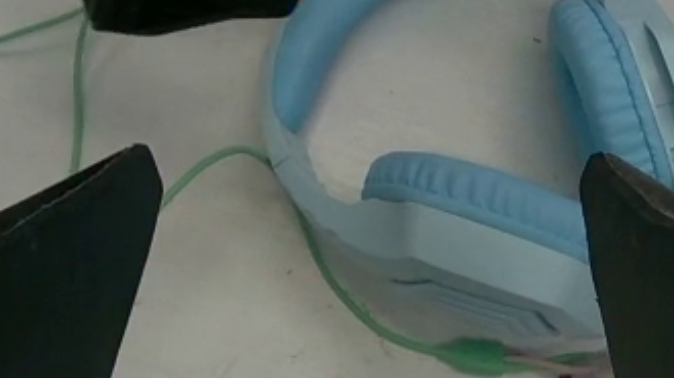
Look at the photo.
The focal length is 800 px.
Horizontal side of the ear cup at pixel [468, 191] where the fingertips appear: left
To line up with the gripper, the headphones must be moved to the left in this image.
